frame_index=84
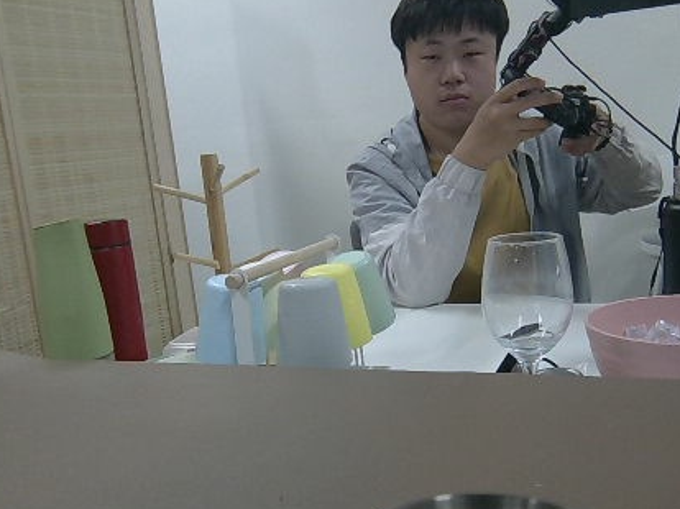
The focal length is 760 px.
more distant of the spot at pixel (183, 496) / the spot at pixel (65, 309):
the spot at pixel (65, 309)
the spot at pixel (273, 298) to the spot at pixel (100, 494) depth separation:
36.1 centimetres
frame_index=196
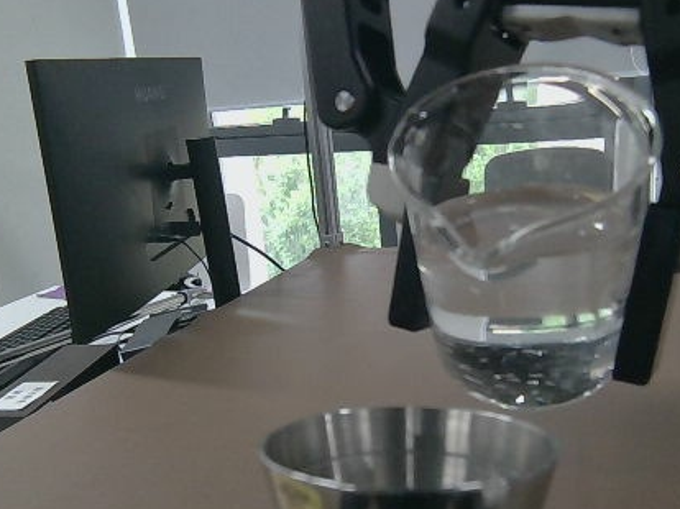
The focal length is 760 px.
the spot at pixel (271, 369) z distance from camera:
83.0 centimetres
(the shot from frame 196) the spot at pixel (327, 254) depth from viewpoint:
132.4 centimetres
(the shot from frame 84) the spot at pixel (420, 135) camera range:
146.5 centimetres
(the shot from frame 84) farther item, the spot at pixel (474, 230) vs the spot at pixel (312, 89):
the spot at pixel (312, 89)
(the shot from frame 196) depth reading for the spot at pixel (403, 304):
19.4 centimetres
